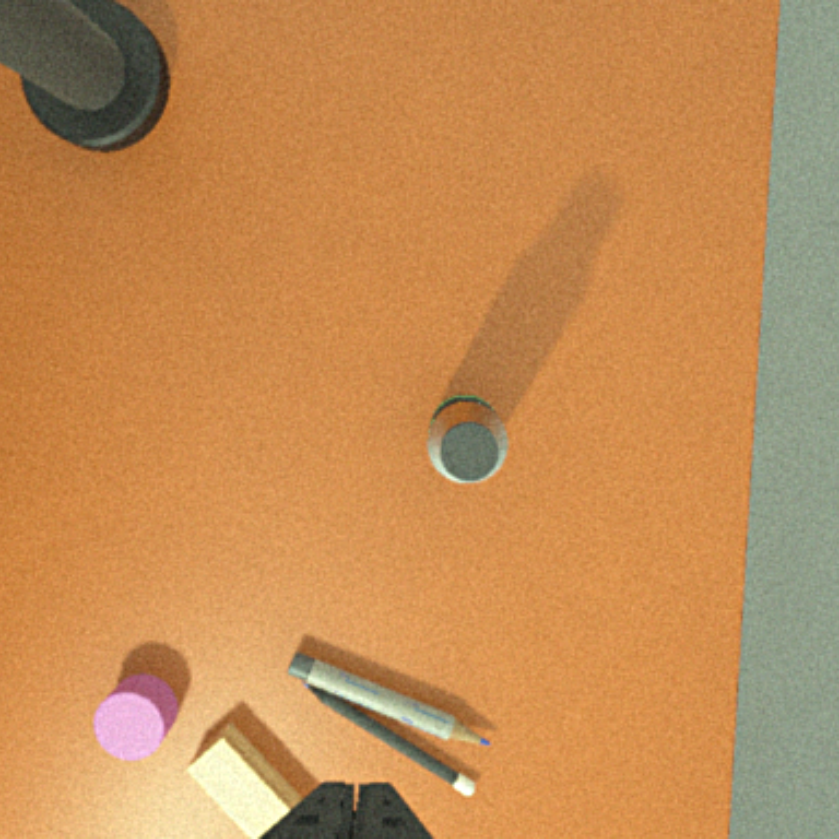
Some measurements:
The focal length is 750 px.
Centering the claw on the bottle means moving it 0.04 metres to the right and 0.03 metres up.
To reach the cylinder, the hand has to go left.
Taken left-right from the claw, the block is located 0.10 metres to the left.
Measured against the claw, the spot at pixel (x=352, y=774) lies left.
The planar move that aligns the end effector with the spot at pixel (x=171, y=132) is 0.15 metres to the left and 0.21 metres up.
